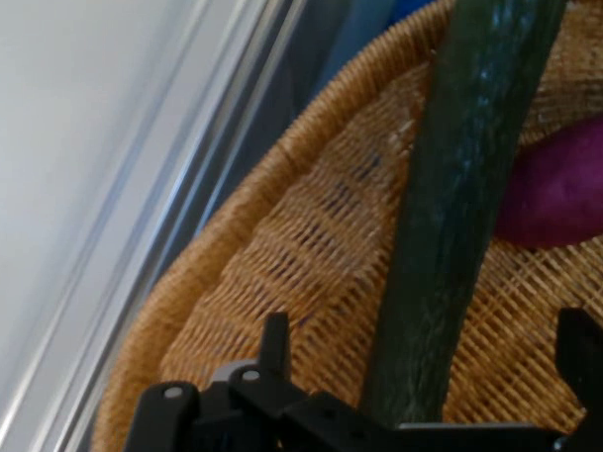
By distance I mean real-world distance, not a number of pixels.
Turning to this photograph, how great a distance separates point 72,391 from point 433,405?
0.758 ft

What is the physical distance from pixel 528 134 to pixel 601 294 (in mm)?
78

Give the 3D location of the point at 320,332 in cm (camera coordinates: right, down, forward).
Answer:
(0.9, 5.4, 30.1)

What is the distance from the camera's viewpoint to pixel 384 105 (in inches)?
10.65

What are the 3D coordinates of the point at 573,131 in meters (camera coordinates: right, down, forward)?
(0.111, -0.039, 0.244)

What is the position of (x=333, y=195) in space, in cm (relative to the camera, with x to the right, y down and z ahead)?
(1.5, -1.5, 28.5)

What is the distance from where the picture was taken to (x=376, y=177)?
0.945ft

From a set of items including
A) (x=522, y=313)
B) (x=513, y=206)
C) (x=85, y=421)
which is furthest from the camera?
(x=85, y=421)

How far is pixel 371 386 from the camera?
0.807 ft

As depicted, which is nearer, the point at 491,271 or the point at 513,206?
the point at 513,206

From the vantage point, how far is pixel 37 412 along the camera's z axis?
1.218 ft

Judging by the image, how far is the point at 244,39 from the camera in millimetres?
394

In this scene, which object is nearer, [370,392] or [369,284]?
[370,392]

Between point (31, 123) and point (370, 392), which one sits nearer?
point (370, 392)

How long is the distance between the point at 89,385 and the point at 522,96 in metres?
0.291

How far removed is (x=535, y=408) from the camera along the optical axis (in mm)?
266

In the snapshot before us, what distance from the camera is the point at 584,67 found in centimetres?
26.4

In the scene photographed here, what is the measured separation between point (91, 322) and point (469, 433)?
0.314 metres

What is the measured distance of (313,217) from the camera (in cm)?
28.6

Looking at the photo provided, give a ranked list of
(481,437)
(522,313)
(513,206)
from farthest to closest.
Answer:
(522,313)
(513,206)
(481,437)

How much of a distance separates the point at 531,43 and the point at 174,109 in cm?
24.5

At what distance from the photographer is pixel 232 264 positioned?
10.89 inches

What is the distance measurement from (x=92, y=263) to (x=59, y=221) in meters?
0.040
